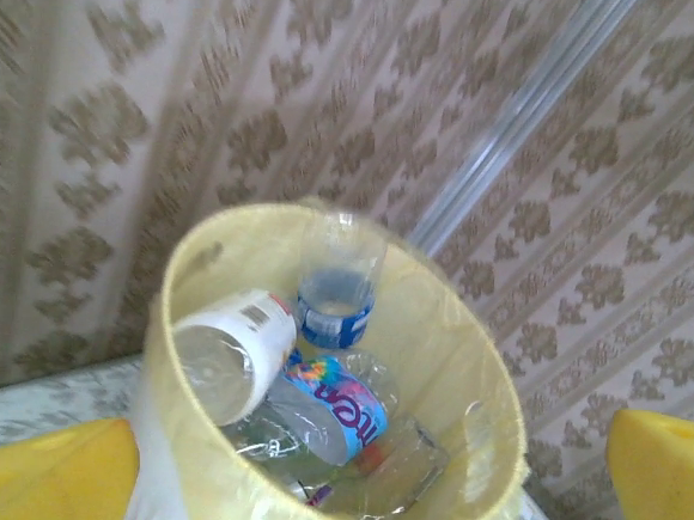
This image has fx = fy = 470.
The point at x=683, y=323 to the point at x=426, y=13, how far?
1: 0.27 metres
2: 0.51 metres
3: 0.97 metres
2

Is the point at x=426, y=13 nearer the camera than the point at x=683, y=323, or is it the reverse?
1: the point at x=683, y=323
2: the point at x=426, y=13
2

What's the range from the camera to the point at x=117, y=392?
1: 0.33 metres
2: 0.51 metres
2

